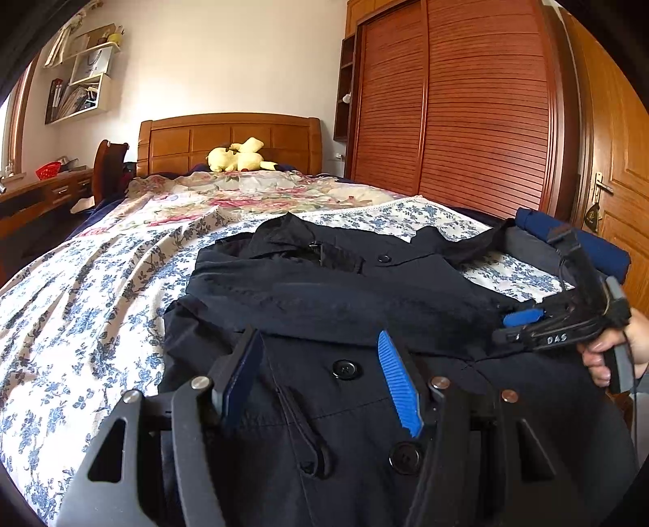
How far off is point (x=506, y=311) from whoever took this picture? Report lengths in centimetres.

approximately 26.7 centimetres

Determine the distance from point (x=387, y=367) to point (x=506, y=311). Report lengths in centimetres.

approximately 27.5 centimetres

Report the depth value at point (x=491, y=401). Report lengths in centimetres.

approximately 6.4 centimetres

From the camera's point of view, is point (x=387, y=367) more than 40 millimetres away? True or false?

true

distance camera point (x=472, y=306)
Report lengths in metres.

approximately 0.286 metres

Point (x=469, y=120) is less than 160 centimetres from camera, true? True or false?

true

